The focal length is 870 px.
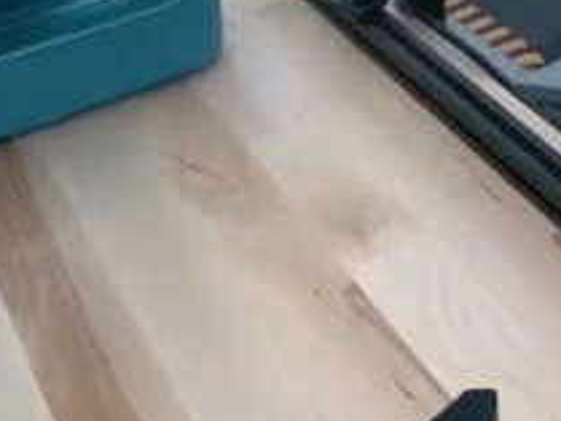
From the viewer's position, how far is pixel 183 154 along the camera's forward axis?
0.483m

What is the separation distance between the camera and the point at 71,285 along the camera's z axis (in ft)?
1.388

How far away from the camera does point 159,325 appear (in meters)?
0.395

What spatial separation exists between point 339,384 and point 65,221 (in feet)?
0.564

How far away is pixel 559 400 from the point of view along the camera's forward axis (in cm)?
32.6

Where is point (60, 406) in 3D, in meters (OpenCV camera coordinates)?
(-0.083, 0.078, 0.372)

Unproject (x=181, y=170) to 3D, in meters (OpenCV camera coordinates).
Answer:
(-0.046, -0.020, 0.473)

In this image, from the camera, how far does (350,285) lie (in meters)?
0.393

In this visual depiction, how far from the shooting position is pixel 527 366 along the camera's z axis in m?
0.342

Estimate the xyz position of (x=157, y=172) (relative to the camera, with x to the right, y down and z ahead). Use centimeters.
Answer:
(-5.8, -1.8, 47.4)

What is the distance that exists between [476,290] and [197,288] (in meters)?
0.123

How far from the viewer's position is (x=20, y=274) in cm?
43.5

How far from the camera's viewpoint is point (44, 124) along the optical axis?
1.689ft

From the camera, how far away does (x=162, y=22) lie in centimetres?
50.3
